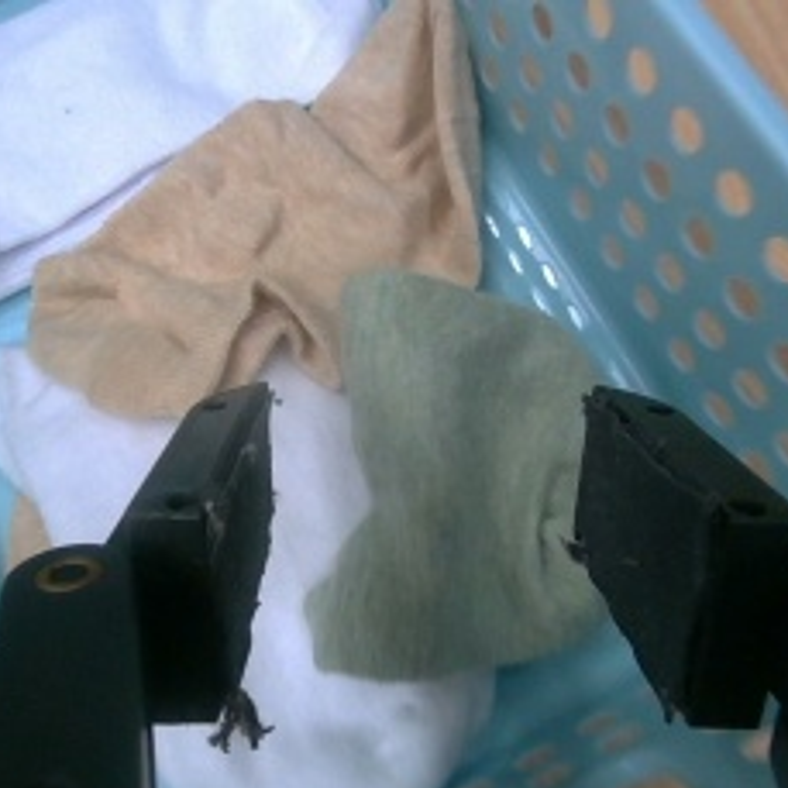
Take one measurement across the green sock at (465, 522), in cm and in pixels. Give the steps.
Actual size ≈ 7.5 cm
Endpoints: (448, 672), (492, 300)
Apparent size = sqrt((492 - 448)^2 + (672 - 300)^2) = 375 px
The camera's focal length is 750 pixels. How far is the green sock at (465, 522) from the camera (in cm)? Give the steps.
Distance from the camera = focal length * actual size / apparent size = 750 * 7.5 / 375 = 15.0 cm
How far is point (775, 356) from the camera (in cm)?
14.3
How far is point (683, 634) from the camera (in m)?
0.077
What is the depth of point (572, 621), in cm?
15.7
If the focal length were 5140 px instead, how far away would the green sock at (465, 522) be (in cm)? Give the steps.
Distance from the camera = focal length * actual size / apparent size = 5140 * 7.5 / 375 = 102.8 cm
